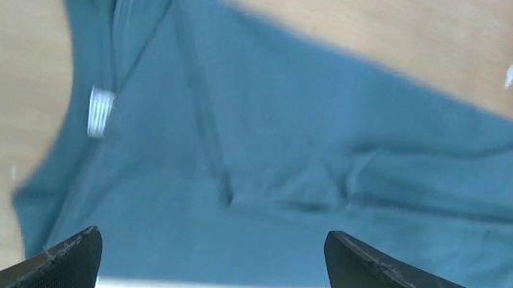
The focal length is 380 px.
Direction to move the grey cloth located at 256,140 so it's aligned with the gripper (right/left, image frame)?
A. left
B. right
A.

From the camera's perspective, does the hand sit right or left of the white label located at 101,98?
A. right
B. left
A.

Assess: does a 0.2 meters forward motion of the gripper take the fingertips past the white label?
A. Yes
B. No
A.

